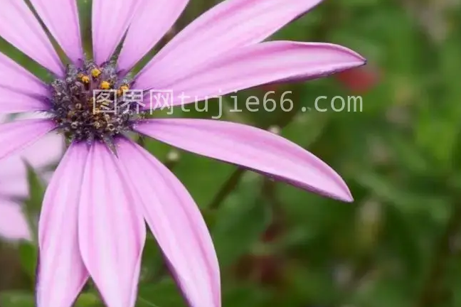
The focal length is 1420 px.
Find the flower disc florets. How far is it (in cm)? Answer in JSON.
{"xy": [94, 104], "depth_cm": 17.6}
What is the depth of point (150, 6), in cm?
17.0
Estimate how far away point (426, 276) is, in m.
0.246
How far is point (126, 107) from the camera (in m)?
0.174
